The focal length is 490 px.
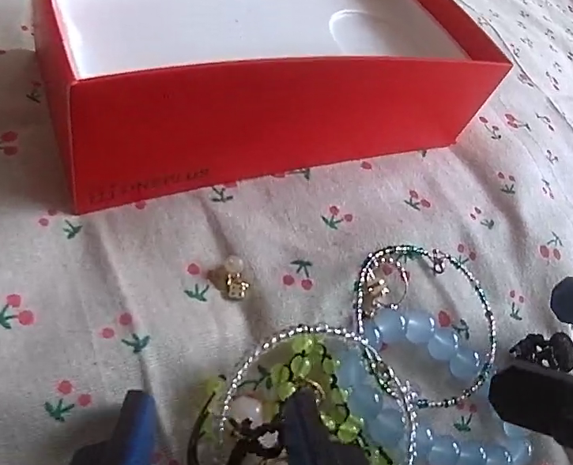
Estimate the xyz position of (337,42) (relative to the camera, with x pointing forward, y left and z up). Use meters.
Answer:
(0.187, -0.022, 0.078)

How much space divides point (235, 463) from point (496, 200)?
6.50 inches

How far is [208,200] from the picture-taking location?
16.5 centimetres

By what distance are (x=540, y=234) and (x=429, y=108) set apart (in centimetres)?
8.0

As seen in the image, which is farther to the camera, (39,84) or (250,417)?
(39,84)

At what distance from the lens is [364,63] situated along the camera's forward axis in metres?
0.146

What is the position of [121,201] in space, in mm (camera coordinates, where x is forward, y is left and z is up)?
(151, 53, 11)

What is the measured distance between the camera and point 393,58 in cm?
15.0

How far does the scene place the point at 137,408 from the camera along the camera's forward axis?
0.102 meters

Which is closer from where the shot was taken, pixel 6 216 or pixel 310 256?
pixel 6 216

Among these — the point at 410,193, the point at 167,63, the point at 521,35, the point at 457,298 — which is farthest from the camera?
the point at 521,35

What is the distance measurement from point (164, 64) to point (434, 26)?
0.438ft

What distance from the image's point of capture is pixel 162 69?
0.114 m

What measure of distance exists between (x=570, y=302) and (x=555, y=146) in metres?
0.126

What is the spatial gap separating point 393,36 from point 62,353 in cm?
18.6

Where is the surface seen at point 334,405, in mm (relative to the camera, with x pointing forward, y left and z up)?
(138, -15, -51)

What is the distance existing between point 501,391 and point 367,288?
59 mm

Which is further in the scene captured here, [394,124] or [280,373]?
[394,124]

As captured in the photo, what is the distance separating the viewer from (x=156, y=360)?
12.6 cm

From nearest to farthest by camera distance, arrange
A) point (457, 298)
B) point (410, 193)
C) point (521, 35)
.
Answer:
point (457, 298)
point (410, 193)
point (521, 35)

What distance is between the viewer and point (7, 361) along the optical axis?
0.109 meters

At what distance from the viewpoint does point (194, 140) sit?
14.3cm

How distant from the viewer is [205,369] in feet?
0.430
